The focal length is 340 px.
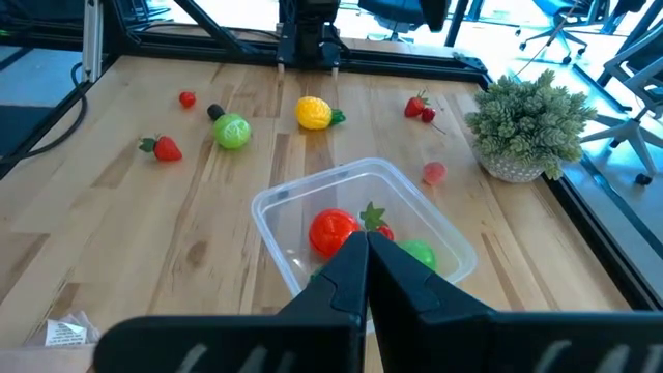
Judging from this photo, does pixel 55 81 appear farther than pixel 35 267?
Yes

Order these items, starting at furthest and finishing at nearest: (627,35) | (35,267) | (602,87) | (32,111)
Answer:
1. (627,35)
2. (602,87)
3. (32,111)
4. (35,267)

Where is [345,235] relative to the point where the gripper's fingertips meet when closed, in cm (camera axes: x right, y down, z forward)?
(-0.3, 3.2, 23.9)

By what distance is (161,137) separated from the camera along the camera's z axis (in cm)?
43.9

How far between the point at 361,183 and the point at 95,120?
40.9 centimetres

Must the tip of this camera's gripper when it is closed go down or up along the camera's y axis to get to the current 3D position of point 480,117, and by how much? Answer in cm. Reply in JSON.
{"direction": "up", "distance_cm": 11.4}

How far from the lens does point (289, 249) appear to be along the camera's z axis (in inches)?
14.80

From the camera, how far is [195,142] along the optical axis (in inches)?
19.13

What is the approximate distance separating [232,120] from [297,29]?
11.10 inches

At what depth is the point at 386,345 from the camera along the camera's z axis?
0.078 metres

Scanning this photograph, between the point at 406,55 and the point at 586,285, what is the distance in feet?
1.845

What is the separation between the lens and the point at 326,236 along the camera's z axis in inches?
13.62

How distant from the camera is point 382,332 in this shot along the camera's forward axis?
82mm

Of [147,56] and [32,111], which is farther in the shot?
[147,56]

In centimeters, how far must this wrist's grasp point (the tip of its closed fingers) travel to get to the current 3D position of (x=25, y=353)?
29.9

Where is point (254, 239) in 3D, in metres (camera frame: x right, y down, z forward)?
(-0.095, 0.060, 0.379)

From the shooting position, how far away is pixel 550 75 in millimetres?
426

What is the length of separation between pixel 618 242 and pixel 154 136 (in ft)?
2.106

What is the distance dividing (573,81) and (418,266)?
429.0cm

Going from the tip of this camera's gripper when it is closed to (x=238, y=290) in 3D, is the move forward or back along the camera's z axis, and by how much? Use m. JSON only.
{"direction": "forward", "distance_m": 0.225}

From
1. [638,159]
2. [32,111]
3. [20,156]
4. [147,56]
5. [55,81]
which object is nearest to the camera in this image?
[20,156]

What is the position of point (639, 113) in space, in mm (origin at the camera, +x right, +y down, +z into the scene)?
(2432, -591, 2672)

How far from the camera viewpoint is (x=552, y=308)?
0.363 metres

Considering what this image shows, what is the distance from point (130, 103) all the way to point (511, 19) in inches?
183.59

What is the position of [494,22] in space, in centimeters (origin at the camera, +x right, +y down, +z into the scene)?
(190.1, -199.8, 402.5)

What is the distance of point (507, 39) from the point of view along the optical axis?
3.769m

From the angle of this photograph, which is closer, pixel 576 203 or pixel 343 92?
pixel 576 203
